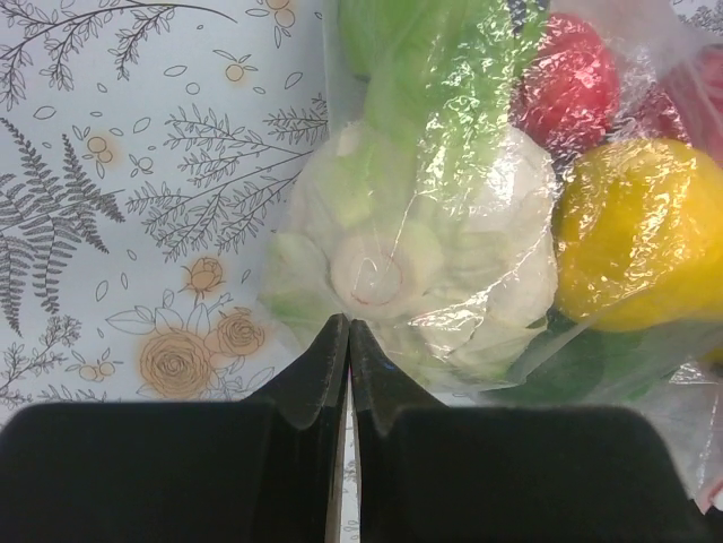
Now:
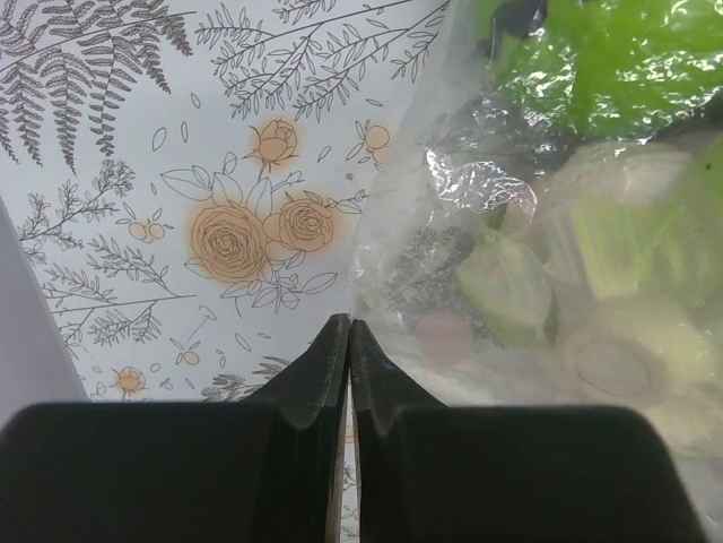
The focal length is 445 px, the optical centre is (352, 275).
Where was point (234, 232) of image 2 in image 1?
[179, 353]
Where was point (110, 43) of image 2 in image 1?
[50, 223]
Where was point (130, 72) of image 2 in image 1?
[70, 243]
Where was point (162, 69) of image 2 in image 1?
[99, 235]
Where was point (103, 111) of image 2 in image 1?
[46, 277]
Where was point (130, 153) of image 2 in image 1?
[75, 307]
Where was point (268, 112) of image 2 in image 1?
[195, 253]
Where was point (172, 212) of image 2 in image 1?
[120, 349]
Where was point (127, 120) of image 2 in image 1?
[70, 281]
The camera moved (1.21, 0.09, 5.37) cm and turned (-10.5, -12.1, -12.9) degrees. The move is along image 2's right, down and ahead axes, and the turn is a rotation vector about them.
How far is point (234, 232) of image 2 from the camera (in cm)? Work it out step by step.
Match in image 1: (179, 353)
Lens distortion: small
Corrected for the turn = (179, 353) rotated by (10.5, 12.1, 12.9) degrees = (278, 241)
Shift in x = 278 − 234 = 44 px
Pixels from centre = 278 − 352 = -74 px
Depth = (focal length × move right − pixels from centre × move ahead) / shift = (445 × 1.21 − (-74) × 5.37) / 44 = (538.45 − (-397.38)) / 44 = 935.83 / 44 = 21.3 cm
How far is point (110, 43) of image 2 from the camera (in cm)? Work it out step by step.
Match in image 1: (50, 223)
Lens distortion: small
Corrected for the turn = (50, 223) rotated by (10.5, 12.1, 12.9) degrees = (186, 95)
Shift in x = 186 − 110 = 76 px
Pixels from centre = 186 − 352 = -166 px
Depth = (focal length × move right − pixels from centre × move ahead) / shift = (445 × 1.21 − (-166) × 5.37) / 76 = (538.45 − (-891.42)) / 76 = 1429.87 / 76 = 18.8 cm
